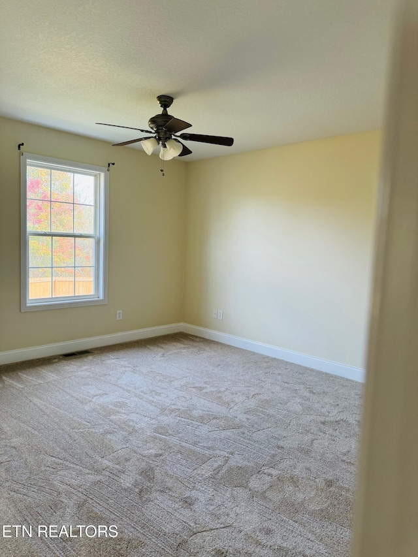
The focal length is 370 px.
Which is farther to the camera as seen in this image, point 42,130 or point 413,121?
point 42,130

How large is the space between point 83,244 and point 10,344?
138 centimetres

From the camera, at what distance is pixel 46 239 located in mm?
4125

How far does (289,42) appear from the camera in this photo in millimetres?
2164

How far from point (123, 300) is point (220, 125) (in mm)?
2515

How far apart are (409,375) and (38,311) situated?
14.2 ft

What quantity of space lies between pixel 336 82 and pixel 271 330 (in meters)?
2.82

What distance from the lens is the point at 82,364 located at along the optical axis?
13.0ft

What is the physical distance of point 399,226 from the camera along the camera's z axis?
0.90 ft

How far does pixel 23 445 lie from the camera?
2393mm

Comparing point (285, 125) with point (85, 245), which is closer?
point (285, 125)

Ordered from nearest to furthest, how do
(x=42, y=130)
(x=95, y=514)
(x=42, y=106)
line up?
(x=95, y=514) < (x=42, y=106) < (x=42, y=130)

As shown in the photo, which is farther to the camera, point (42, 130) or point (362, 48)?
point (42, 130)

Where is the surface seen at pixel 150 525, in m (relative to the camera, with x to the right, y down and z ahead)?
(-0.28, 1.19, 1.77)

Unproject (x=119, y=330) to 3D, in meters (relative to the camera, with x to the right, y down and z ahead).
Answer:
(-1.19, 0.69, 4.89)

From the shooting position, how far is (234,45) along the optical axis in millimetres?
2209

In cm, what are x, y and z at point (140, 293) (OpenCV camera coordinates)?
(-95, 21, 507)

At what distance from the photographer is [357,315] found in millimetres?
3809

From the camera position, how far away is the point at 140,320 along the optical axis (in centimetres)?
511

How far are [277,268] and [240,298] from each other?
71cm

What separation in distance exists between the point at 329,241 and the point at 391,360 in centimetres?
392

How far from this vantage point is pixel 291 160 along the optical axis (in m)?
4.28

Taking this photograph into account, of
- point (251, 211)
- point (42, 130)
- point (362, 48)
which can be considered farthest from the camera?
point (251, 211)
